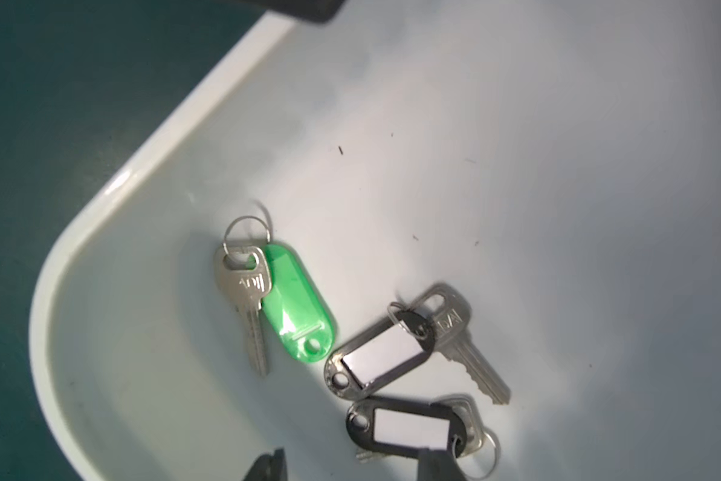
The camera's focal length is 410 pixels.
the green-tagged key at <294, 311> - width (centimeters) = 2.2
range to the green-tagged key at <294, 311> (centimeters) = 16.1
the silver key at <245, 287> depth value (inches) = 6.3
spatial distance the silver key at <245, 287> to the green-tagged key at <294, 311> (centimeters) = 2.1
